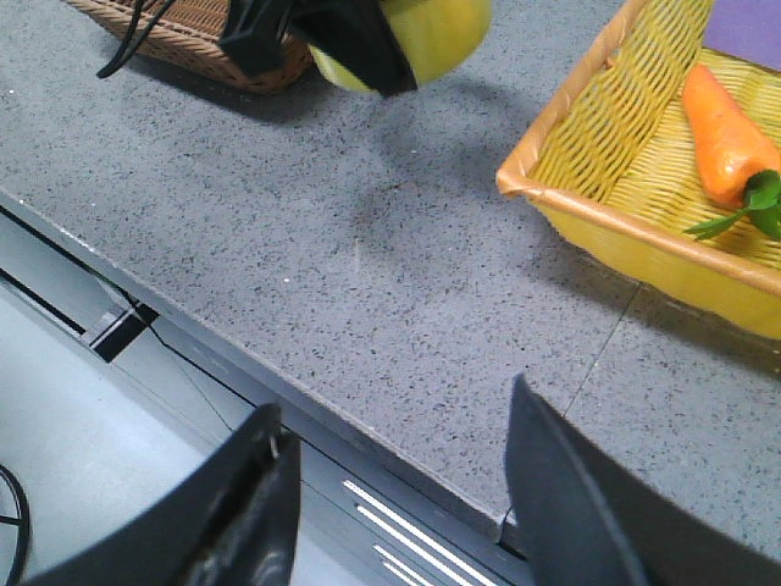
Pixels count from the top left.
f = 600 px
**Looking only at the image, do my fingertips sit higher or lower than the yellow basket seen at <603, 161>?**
lower

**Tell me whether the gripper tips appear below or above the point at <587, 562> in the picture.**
above

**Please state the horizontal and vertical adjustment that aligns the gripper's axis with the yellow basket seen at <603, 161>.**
right 5 inches and up 0 inches

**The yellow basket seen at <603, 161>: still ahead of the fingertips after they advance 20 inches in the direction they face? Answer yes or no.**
no

